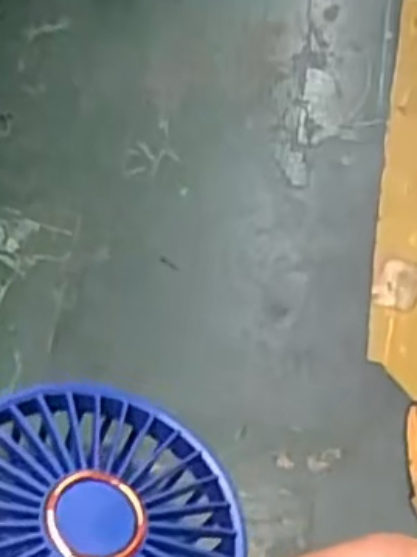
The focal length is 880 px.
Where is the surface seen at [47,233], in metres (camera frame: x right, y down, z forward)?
(-0.076, -0.021, 0.420)

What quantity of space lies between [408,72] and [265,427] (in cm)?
22.1

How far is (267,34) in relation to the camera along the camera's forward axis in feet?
1.628

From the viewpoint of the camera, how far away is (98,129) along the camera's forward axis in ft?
1.499

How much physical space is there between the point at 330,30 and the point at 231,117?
0.268 feet

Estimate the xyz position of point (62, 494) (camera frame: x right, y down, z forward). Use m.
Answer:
(-0.038, 0.057, 0.226)

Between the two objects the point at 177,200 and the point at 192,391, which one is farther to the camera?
the point at 177,200

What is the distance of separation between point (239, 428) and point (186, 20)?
9.74 inches

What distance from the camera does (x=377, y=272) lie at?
0.402 metres

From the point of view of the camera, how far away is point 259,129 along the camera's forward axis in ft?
1.492

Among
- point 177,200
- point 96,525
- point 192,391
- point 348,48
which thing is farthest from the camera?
point 348,48

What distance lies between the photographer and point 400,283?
0.396 m

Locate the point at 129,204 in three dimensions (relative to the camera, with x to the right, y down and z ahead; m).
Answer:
(-0.038, -0.035, 0.429)

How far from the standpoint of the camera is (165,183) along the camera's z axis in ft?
1.429

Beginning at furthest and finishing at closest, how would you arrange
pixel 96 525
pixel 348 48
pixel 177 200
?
pixel 348 48 → pixel 177 200 → pixel 96 525

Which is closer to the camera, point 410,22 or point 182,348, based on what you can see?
point 182,348

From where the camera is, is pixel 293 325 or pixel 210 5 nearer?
pixel 293 325

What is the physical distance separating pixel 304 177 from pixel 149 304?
10.2 cm

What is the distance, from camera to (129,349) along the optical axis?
37.8cm

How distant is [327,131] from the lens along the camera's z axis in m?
0.452

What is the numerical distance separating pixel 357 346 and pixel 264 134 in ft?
0.425

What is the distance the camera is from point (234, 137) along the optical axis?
45.4 centimetres

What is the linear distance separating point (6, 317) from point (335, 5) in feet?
0.843
